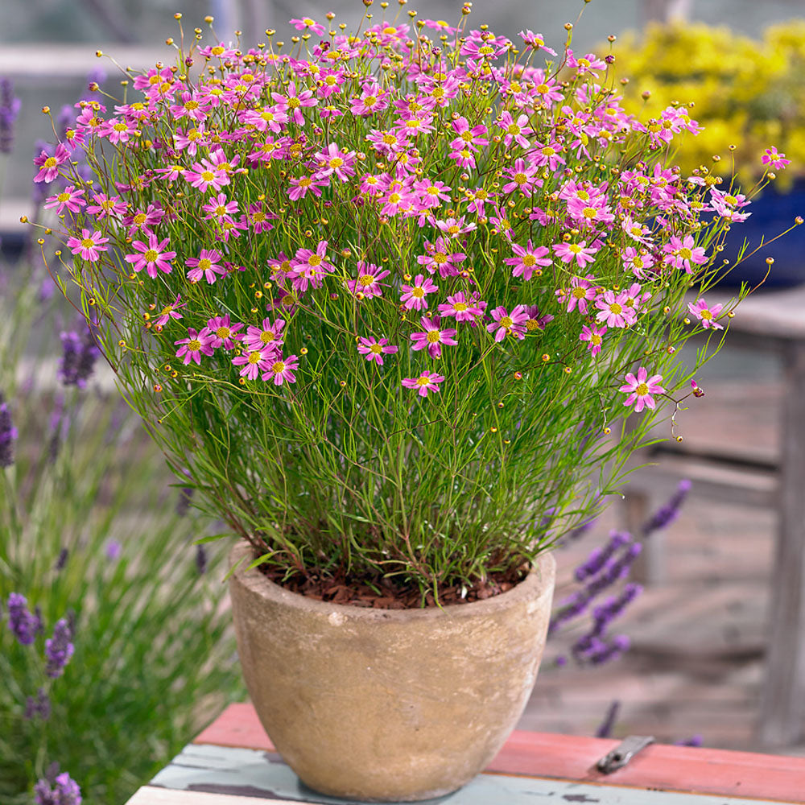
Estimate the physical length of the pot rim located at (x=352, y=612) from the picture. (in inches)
7.7
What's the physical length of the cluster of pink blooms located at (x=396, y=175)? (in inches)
15.8
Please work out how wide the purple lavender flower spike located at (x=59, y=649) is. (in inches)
0.8
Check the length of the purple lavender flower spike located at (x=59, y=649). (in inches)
1.8
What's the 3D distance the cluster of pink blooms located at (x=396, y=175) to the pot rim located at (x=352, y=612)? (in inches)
10.3
